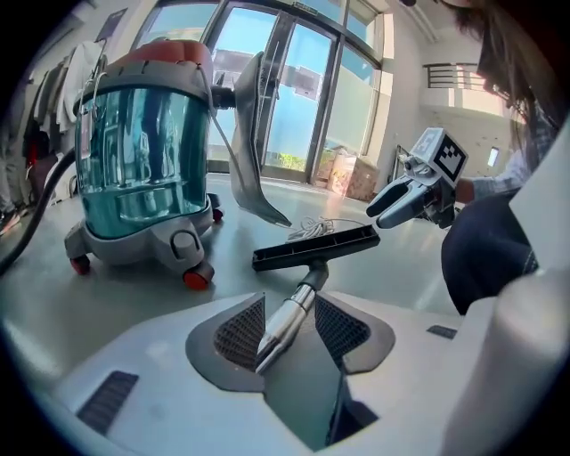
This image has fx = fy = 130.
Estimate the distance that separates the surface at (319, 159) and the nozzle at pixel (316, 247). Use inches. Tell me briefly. They're about 68.4 inches apart.
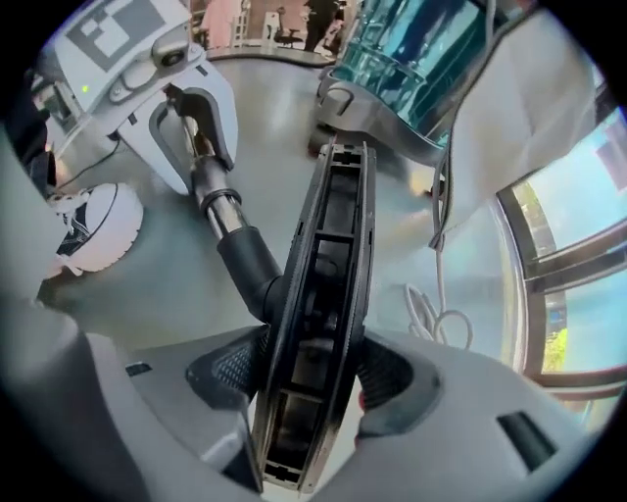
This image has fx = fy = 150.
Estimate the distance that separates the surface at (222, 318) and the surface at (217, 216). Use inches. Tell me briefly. They're about 3.7 inches apart.
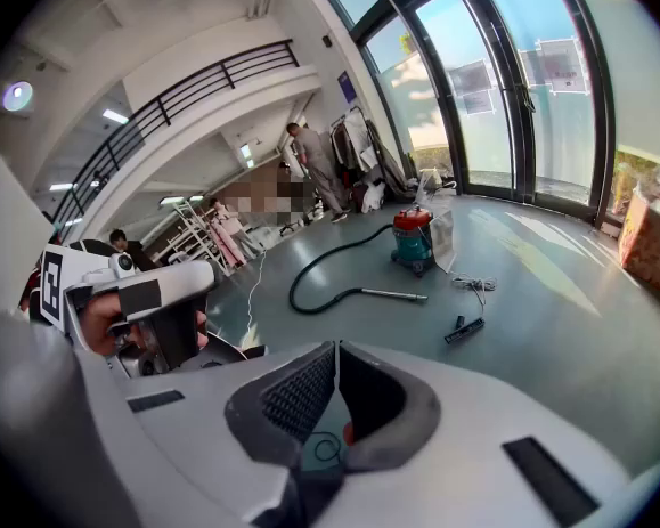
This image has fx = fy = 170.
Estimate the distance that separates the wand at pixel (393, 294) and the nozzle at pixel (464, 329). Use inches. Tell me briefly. They're about 20.1 inches apart.
